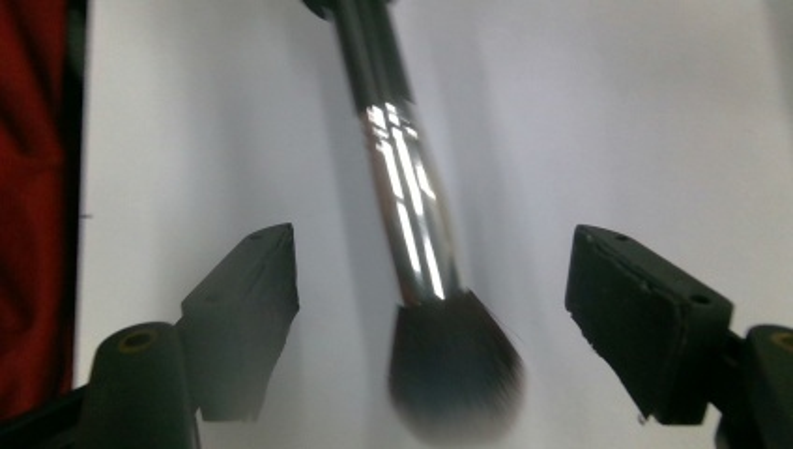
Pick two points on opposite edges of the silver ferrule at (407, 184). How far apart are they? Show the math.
Actual span ≈ 5.1 cm
Edges: (388, 103), (434, 300)
Span in the image = √((434 − 388)² + (300 − 103)²) = 202 px
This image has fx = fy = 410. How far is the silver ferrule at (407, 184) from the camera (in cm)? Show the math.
Distance from the camera = focal length × actual span ÷ span in the image = 410 × 5.1 ÷ 202 = 10.4 cm
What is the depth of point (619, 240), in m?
0.09
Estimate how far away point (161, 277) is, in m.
0.16
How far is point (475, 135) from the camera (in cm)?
16.4
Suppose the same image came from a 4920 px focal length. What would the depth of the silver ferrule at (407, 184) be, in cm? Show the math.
Distance from the camera = focal length × actual span ÷ span in the image = 4920 × 5.1 ÷ 202 = 124.2 cm
